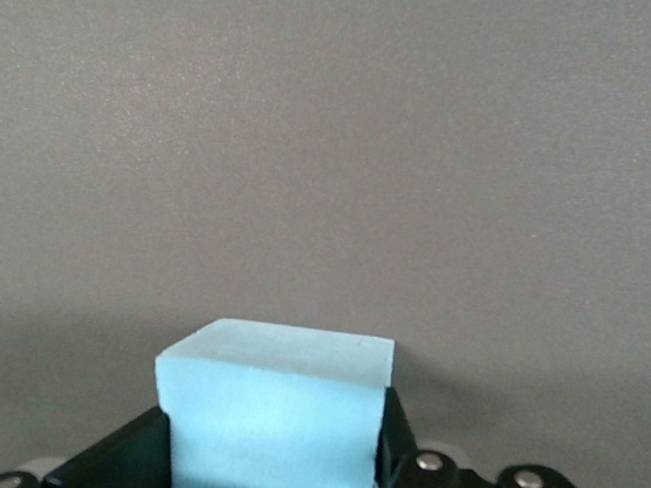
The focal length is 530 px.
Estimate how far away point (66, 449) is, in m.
0.202
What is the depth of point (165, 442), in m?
0.144
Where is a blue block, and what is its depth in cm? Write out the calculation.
Position in the image: (271, 405)
Edges: (172, 437), (374, 456)
Apparent span = √((374 - 172)² + (456 - 437)²) = 203 px
True span ≈ 5.5 cm
Depth = focal length × true span / apparent span = 530 × 5.5 / 203 = 14.4 cm
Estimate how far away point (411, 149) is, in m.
0.182
